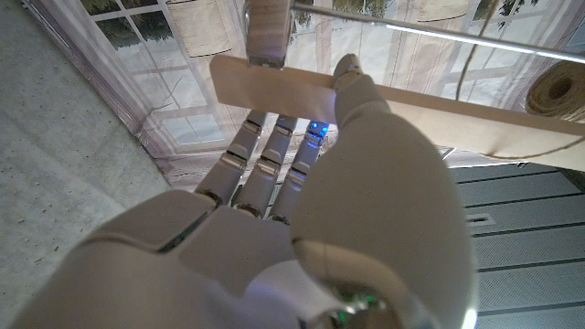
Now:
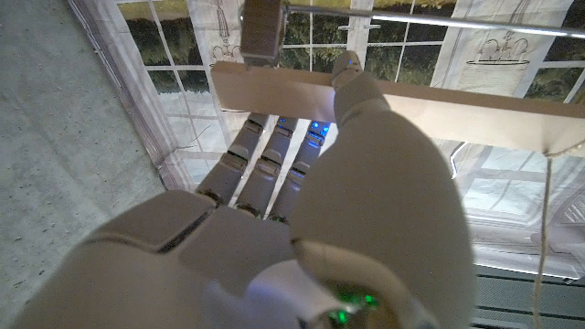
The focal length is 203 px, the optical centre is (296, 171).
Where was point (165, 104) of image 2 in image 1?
[127, 61]
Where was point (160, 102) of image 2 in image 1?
[121, 60]
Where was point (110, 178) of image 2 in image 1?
[91, 153]
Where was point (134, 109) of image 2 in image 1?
[93, 72]
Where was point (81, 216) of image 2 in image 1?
[75, 193]
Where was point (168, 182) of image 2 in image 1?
[152, 149]
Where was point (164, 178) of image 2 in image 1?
[148, 146]
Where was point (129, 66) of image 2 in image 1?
[71, 19]
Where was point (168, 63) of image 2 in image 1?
[117, 7]
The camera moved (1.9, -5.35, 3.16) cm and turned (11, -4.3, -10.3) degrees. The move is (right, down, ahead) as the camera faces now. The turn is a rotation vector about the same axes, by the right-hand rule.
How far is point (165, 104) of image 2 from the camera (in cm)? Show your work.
Same point in image 1: (127, 61)
Lens distortion: small, but non-square pixels can throw off triangulation
Depth ≈ 58.5 cm
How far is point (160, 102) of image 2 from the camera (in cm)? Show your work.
Same point in image 1: (121, 60)
Lens distortion: small, but non-square pixels can throw off triangulation
Depth ≈ 58.5 cm
